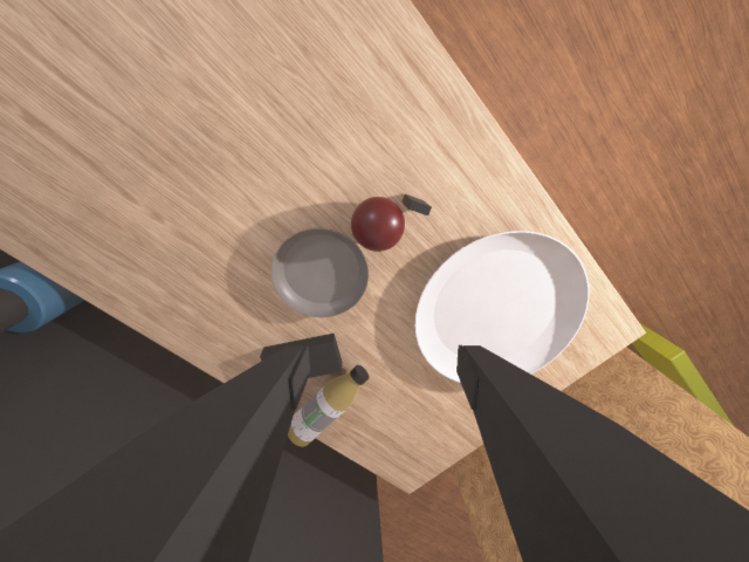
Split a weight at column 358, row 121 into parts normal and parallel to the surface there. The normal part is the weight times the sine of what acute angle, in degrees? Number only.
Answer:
90
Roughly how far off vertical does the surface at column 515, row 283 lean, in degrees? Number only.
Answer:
90
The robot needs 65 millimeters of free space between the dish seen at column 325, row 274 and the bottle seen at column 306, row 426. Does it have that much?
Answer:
yes
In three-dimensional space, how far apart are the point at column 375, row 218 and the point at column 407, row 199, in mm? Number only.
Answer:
58
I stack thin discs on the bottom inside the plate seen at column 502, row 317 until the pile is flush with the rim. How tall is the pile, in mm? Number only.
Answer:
23
